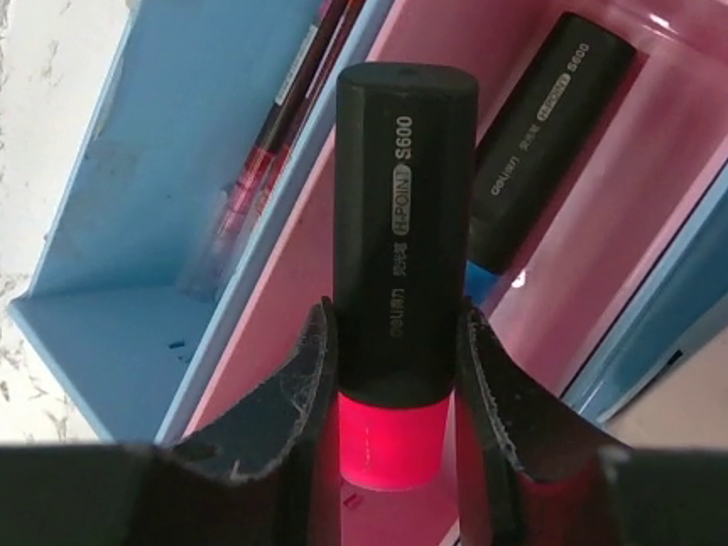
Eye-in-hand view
The actual length of the black highlighter at (x=407, y=117) is close to 3 inches.
distance from the blue highlighter at (x=565, y=92) to the black highlighter at (x=407, y=117) is roughly 3 inches
Checking the blue highlighter at (x=565, y=92) against the black highlighter at (x=407, y=117), the one with less depth is the black highlighter.
The black highlighter at (x=407, y=117) is approximately 1 inch in width.
